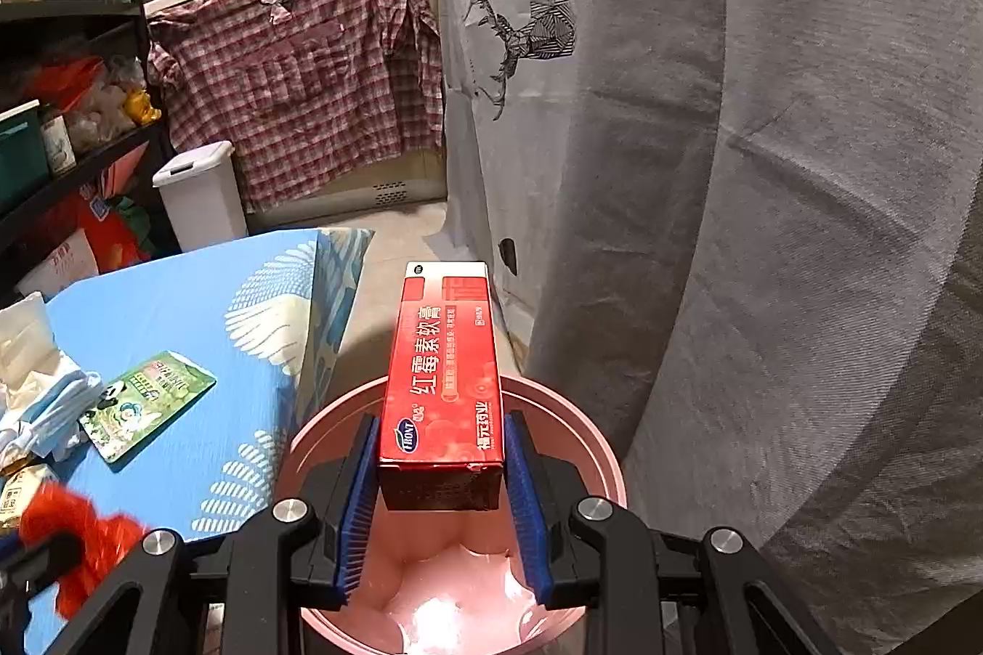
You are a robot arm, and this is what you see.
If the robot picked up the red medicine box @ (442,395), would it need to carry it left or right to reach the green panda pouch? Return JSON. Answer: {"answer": "left"}
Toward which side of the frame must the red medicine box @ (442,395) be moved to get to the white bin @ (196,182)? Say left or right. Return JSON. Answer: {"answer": "left"}
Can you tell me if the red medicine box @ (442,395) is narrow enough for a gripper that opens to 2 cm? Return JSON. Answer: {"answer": false}
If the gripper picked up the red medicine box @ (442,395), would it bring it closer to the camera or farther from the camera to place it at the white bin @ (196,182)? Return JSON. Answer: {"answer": "farther"}
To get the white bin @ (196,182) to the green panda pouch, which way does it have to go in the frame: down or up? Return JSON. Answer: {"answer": "down"}
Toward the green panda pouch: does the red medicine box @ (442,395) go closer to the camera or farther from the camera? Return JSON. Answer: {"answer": "farther"}
